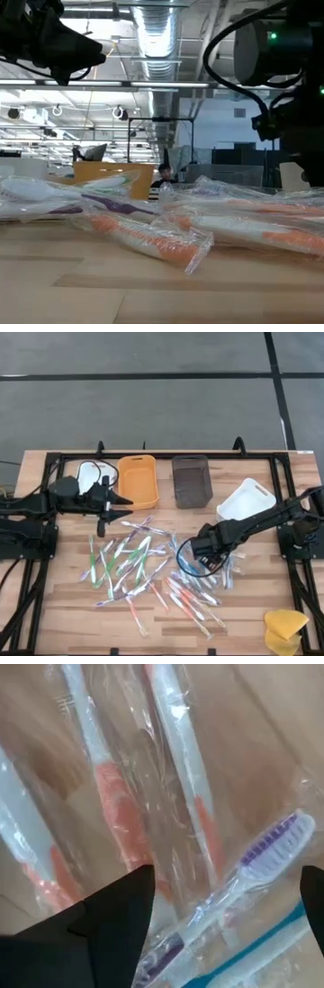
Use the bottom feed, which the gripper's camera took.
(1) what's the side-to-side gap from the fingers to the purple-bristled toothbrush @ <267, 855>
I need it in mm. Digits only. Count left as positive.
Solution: -15
